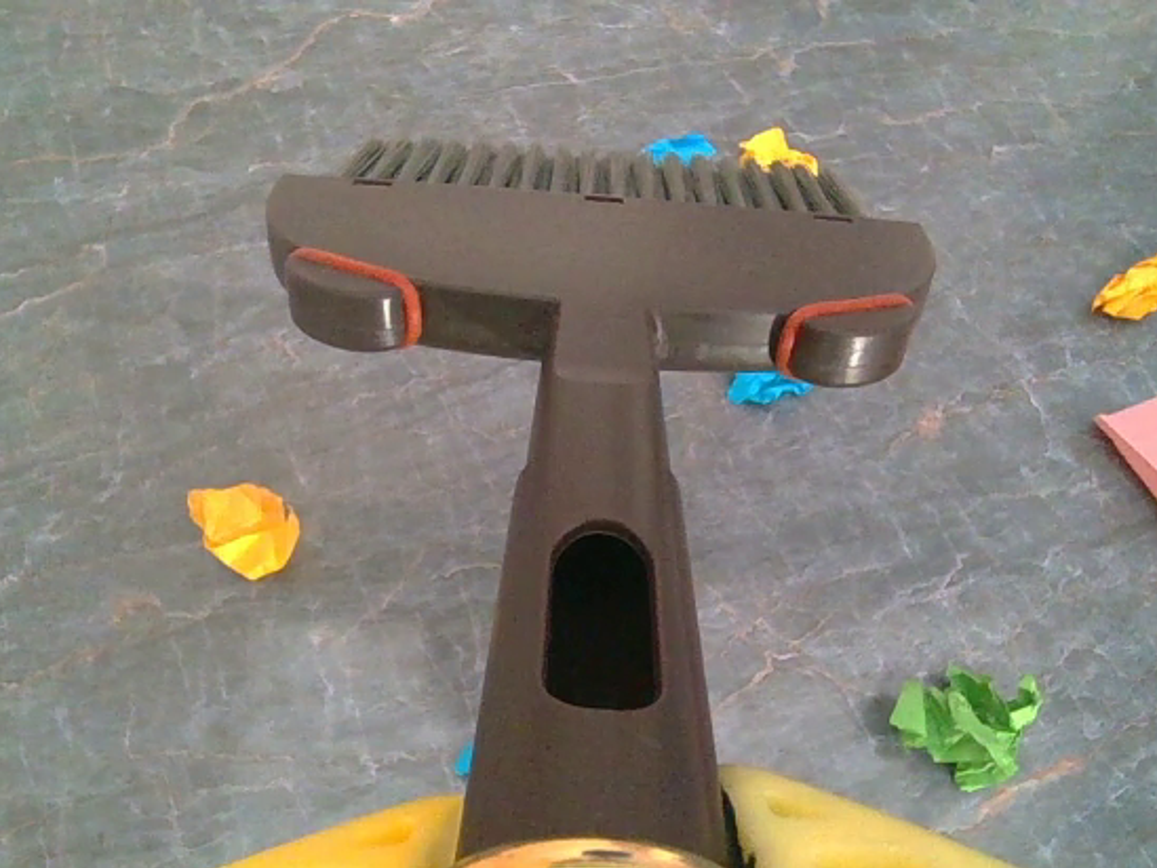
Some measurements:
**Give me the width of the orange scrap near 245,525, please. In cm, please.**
roughly 4.0 cm

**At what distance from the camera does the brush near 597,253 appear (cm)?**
roughly 16.1 cm

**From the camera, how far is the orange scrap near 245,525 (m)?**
roughly 0.347 m

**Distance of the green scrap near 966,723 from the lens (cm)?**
roughly 32.0 cm

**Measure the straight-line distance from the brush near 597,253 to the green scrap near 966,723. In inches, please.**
roughly 10.0 in

